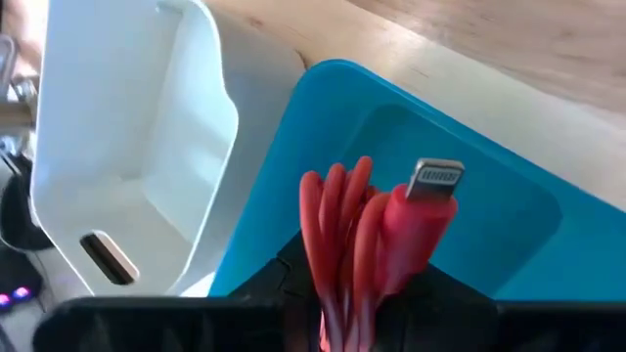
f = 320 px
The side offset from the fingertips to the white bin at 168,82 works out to 13 cm to the left.
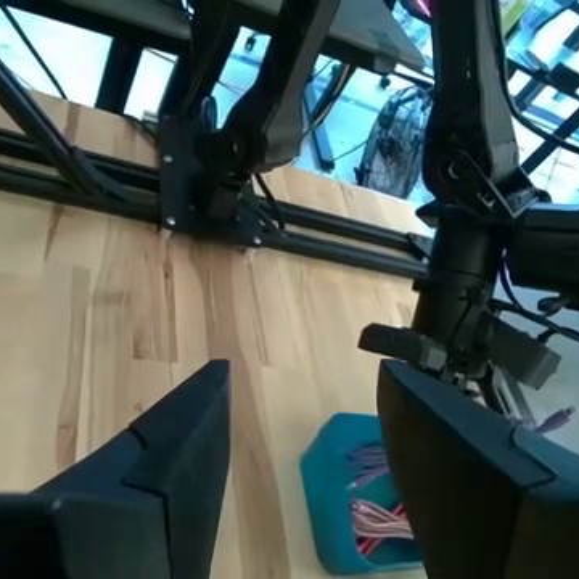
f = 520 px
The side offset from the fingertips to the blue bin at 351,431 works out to 7 cm to the right.
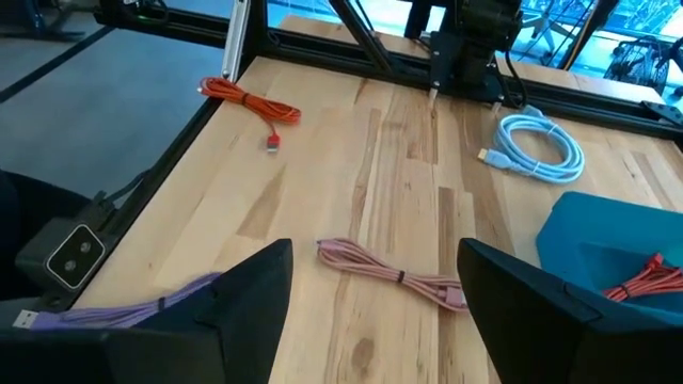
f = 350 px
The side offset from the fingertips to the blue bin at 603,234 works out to 28 cm to the right.
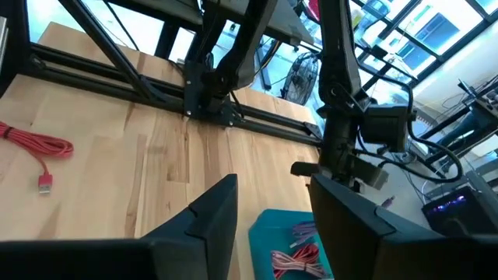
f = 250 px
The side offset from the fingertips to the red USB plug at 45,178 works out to 32 cm to the left.
